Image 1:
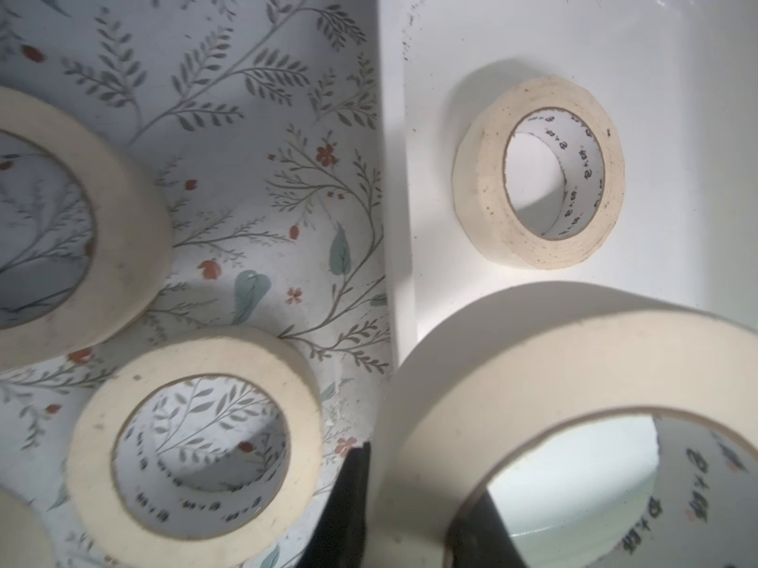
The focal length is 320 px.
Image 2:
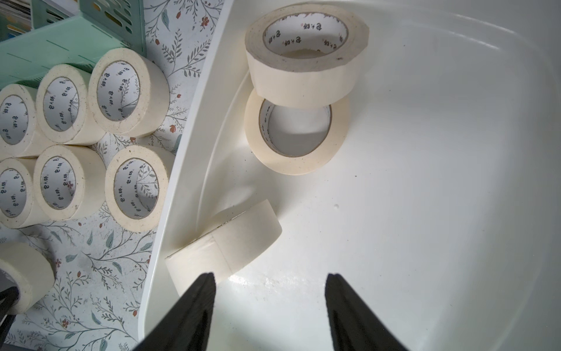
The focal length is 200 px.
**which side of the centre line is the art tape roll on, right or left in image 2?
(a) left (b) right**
a

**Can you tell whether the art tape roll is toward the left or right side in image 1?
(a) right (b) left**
a

